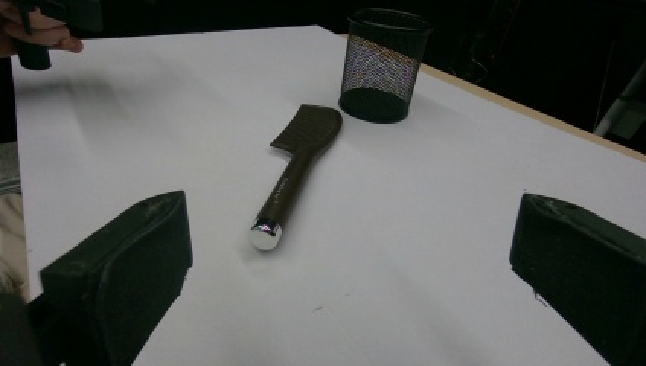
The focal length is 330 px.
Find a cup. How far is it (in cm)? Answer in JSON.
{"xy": [389, 32], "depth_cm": 30.5}
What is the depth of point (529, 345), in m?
0.17
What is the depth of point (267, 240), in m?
0.20
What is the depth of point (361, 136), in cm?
33.7
